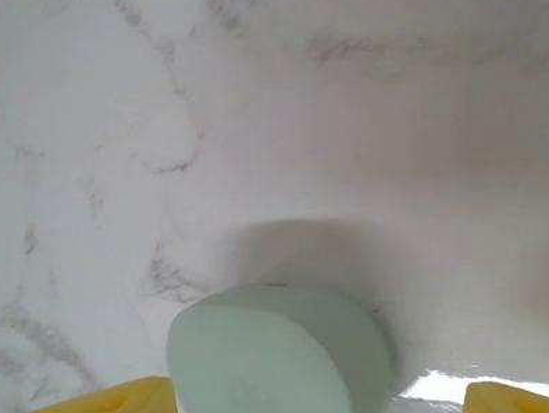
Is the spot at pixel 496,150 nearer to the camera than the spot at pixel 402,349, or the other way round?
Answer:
spot at pixel 496,150
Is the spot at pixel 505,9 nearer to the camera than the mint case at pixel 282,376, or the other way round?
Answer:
spot at pixel 505,9
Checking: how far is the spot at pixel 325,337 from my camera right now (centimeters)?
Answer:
11.6
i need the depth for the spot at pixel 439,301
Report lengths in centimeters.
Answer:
12.0
